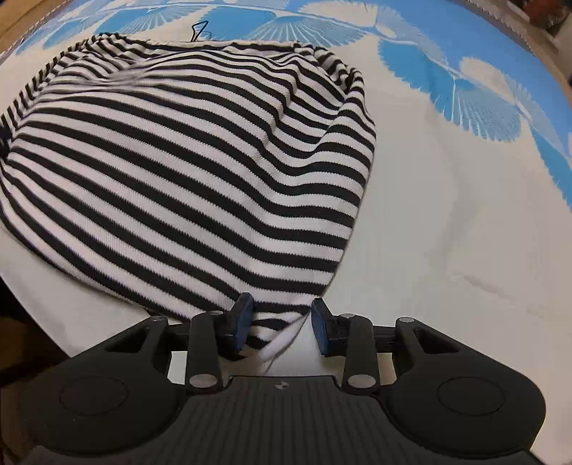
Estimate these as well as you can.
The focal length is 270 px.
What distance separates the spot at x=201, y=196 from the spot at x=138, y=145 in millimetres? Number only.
66
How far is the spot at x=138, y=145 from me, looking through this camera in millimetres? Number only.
165
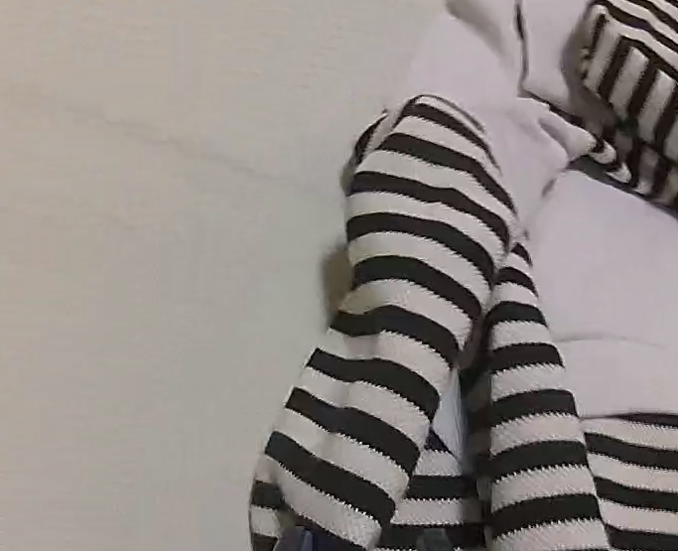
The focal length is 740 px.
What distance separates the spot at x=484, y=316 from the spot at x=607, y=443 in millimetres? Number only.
70
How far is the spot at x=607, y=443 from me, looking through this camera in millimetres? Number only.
246
